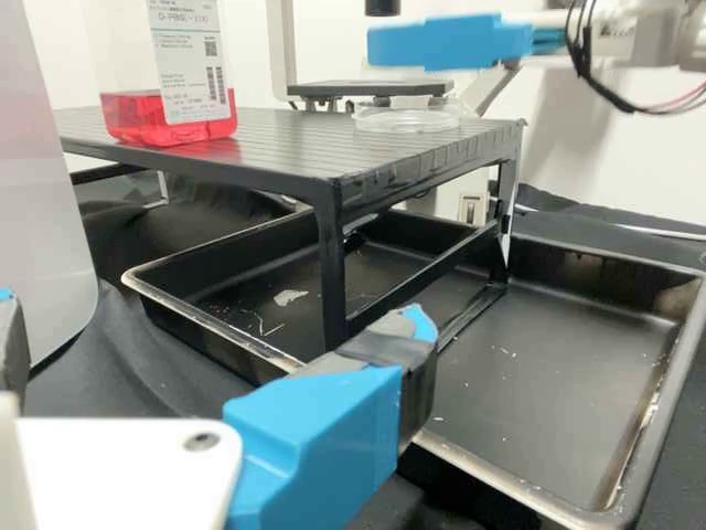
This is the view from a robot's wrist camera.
Depth order question: does the spot at (575, 283) come after the spot at (250, 56) going away from the camera?
=> Nope.
Depth order question: does the spot at (565, 128) come after the spot at (450, 141) going away from the camera?
=> Yep.
Depth order question: does the spot at (202, 19) come after the spot at (480, 293) going away from the camera?
=> Nope.
Estimate depth: the spot at (171, 279).
=> 42.1 cm.
